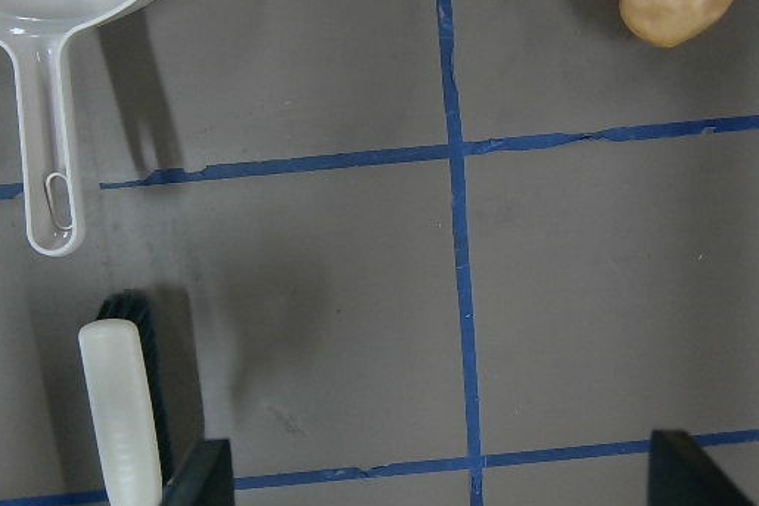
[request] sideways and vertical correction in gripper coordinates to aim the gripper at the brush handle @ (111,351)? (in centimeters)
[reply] 18.9 centimetres left / 6.9 centimetres down
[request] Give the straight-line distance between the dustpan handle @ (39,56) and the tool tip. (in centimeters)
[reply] 35.8 centimetres
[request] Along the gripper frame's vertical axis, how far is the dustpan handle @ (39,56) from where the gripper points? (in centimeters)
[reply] 11.7 centimetres up
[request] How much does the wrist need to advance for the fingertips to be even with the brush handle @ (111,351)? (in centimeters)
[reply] 27.6 centimetres
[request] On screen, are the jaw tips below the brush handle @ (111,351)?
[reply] yes
